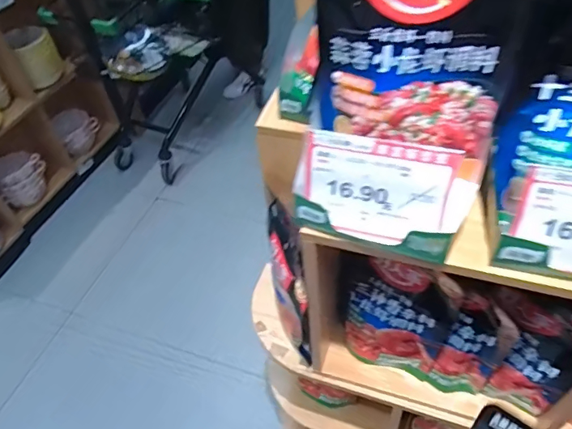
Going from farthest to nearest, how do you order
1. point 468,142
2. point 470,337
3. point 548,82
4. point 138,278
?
point 138,278, point 470,337, point 468,142, point 548,82

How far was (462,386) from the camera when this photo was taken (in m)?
0.714

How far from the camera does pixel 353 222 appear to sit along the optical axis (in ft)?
1.585

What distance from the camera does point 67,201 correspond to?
2.247m

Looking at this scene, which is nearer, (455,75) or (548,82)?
(548,82)

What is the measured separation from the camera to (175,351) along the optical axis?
1771mm

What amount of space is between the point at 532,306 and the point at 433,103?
0.301 meters

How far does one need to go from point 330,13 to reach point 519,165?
227 mm

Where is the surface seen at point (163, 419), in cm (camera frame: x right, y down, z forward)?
(-44.7, 74.7, 167.6)

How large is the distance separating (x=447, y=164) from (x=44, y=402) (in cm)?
174.4

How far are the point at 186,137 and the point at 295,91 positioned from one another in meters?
2.109

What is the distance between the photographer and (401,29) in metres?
0.415

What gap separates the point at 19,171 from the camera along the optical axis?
2.033 m

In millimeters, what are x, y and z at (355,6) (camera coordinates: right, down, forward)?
(64, -193, 429)

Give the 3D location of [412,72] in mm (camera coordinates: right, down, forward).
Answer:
(120, -134, 435)

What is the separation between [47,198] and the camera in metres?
2.153

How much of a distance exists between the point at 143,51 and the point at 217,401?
1.396 metres

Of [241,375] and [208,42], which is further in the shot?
[208,42]

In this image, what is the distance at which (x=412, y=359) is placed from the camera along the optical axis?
2.413 ft

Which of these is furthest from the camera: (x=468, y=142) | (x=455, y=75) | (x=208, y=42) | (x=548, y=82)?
(x=208, y=42)

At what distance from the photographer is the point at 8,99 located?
6.272 feet

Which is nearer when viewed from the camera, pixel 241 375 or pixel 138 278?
pixel 241 375

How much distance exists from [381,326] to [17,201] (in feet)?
6.245
